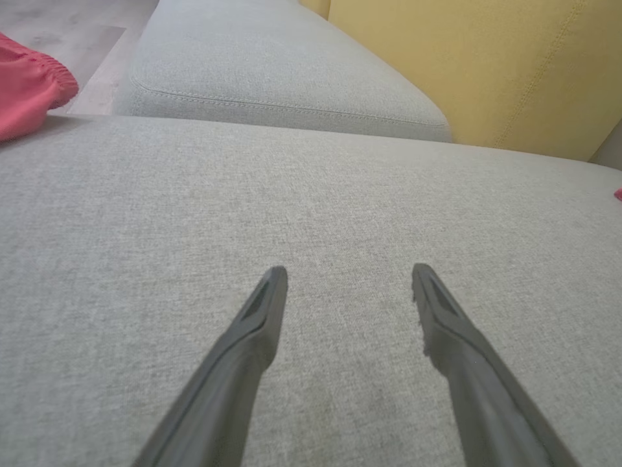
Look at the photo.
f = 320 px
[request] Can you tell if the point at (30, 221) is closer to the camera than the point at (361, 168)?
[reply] Yes
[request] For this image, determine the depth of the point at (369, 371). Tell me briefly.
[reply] 123 millimeters.
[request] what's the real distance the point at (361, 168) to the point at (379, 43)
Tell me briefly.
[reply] roughly 842 millimeters
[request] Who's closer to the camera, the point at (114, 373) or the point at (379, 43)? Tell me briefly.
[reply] The point at (114, 373) is nearer the lens.
